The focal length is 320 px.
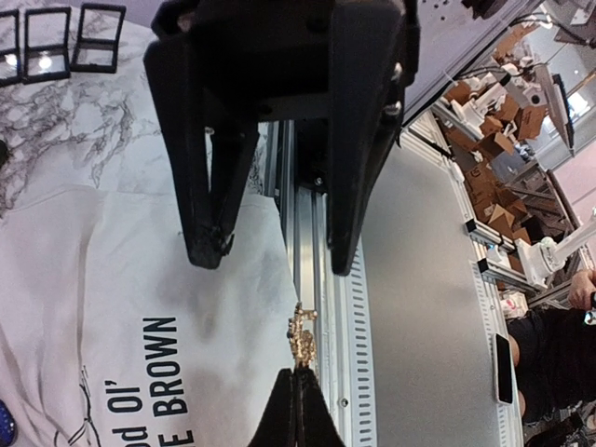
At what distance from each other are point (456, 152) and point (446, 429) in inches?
142.22

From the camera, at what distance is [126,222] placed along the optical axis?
0.930ft

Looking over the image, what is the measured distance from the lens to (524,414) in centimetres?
59.7

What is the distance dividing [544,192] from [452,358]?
3.047 metres

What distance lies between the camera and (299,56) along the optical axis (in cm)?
11.1

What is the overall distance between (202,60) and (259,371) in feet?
0.903

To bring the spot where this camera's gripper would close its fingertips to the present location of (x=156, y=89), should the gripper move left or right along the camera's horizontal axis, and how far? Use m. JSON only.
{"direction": "left", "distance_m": 0.046}

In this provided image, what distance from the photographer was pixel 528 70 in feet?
9.107

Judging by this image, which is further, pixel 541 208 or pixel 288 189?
pixel 541 208

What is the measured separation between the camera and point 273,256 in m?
0.357

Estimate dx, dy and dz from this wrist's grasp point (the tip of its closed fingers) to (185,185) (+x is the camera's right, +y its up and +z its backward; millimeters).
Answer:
(-34, 63, -2)

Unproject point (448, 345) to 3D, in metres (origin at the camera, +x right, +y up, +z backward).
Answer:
(0.255, -0.209, -0.459)

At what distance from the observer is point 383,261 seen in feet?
1.563

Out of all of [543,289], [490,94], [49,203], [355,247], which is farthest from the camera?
[490,94]

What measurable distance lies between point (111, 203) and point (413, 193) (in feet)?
1.831

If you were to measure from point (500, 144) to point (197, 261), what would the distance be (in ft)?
14.983

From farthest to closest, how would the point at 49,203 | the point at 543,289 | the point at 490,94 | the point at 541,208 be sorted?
the point at 541,208, the point at 490,94, the point at 543,289, the point at 49,203

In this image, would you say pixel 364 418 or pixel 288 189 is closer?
pixel 364 418

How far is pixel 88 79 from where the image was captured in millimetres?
342

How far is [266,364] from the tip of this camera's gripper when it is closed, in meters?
0.221

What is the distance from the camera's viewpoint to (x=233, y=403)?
0.830 ft

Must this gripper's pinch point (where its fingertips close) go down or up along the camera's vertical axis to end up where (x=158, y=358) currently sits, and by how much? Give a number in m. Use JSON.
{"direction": "down", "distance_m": 0.068}

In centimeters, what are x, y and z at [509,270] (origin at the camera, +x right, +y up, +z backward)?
(55.0, -13.1, -68.1)

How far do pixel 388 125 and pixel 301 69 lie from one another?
41mm

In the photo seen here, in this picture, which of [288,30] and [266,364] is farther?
[266,364]

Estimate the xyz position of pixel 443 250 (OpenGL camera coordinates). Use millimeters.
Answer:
(297, -64, -587)

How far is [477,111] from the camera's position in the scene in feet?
3.619
